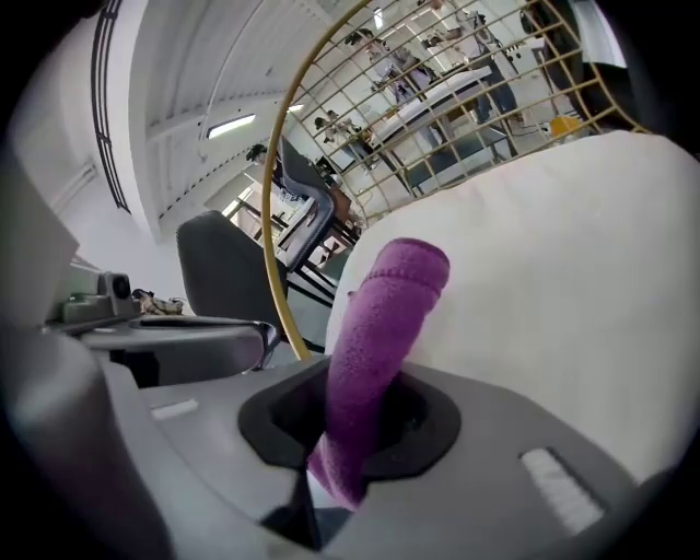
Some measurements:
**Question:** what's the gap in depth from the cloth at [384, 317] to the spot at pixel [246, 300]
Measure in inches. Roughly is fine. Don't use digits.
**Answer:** Fourteen inches.

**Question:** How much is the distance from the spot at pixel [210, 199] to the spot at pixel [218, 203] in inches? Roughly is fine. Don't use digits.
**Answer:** Eight inches.

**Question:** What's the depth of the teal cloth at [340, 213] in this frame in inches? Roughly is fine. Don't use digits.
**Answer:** Not in view.

